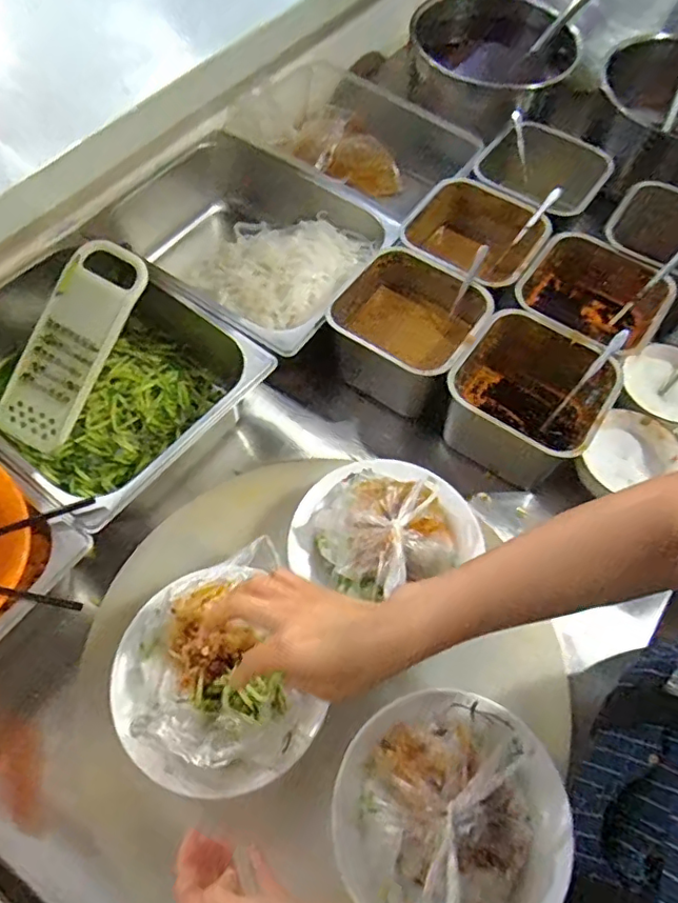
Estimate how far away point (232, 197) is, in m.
0.73
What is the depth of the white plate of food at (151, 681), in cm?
51.7
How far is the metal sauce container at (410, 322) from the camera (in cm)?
71.8
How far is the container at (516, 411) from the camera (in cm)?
68.0
